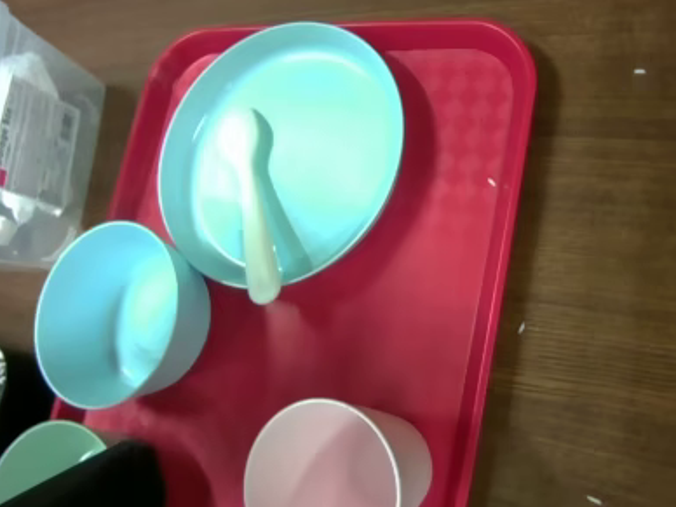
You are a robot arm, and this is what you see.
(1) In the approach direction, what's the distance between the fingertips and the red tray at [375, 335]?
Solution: About 22.0 centimeters.
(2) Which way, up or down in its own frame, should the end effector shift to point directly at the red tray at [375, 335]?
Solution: Down.
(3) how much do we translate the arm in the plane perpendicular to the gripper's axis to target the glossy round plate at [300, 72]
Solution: 8.8 centimeters to the left / 2.9 centimeters up.
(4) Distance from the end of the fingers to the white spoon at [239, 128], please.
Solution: About 35.6 centimeters.
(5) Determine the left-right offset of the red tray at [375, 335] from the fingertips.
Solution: 2.9 centimeters to the left.
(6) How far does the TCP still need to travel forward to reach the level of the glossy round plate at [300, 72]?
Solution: About 34.5 centimeters.
